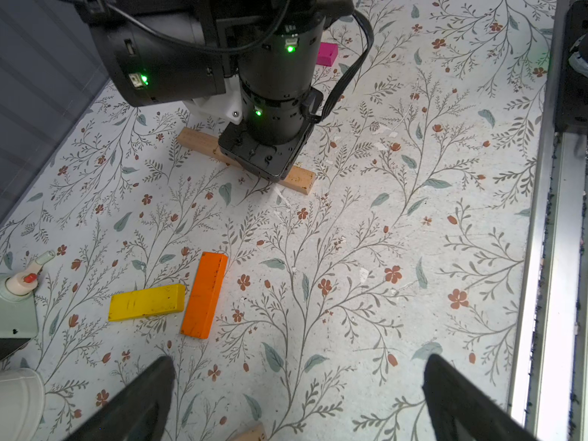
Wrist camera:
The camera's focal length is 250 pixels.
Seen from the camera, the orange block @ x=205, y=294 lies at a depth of 29 cm.
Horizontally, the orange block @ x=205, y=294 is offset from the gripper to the left.
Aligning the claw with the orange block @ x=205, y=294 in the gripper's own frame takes 10 cm to the left and 11 cm down.
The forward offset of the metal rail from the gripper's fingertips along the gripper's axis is 13 cm.
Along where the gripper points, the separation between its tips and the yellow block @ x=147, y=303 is 16 cm.
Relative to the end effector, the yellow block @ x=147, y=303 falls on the left.
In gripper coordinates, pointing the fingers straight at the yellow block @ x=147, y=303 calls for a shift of 17 cm to the left and 12 cm down.
